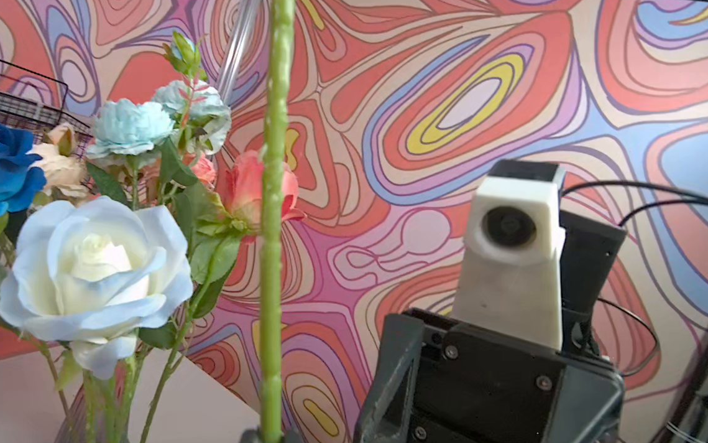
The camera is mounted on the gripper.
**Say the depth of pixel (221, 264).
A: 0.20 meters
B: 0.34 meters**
B

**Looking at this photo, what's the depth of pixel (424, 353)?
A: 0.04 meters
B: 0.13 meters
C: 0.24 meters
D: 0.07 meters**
C

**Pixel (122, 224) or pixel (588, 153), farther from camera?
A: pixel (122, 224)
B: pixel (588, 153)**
B

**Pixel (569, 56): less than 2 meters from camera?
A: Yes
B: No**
A

